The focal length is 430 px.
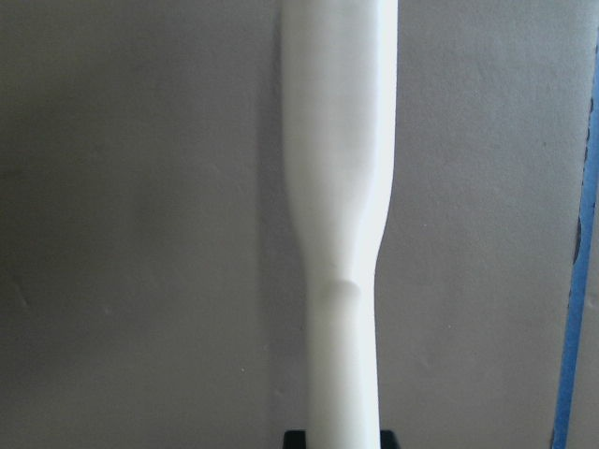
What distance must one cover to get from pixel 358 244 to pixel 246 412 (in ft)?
0.575

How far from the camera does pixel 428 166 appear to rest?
25.6cm

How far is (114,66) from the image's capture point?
0.235 m

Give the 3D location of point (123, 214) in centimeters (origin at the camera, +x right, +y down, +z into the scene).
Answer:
(-9.9, -0.5, 24.3)

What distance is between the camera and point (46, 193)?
0.780ft

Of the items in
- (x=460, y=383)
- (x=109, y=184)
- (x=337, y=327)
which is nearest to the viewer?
(x=337, y=327)

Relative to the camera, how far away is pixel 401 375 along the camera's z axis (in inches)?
10.46

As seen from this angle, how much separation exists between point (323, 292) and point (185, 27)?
0.596ft

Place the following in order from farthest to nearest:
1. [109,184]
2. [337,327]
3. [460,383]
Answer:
[460,383] > [109,184] > [337,327]

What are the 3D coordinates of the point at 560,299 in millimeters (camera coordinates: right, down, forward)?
(163, 48, 271)

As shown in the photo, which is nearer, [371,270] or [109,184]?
[371,270]

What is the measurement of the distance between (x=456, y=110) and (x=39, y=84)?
9.18 inches

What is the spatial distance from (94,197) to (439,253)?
0.663 ft

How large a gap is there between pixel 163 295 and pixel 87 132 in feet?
0.326

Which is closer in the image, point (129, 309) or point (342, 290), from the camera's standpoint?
point (342, 290)

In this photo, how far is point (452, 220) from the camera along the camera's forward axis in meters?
0.260

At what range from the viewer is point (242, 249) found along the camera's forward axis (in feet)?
0.822

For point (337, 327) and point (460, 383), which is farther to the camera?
point (460, 383)

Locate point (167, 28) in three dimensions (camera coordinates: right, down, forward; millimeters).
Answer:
(-73, -106, 236)

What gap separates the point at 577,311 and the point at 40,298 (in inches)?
12.68

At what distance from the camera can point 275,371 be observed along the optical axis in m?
0.258

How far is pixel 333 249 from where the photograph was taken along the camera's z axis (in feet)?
0.422

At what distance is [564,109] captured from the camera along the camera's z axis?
260 mm
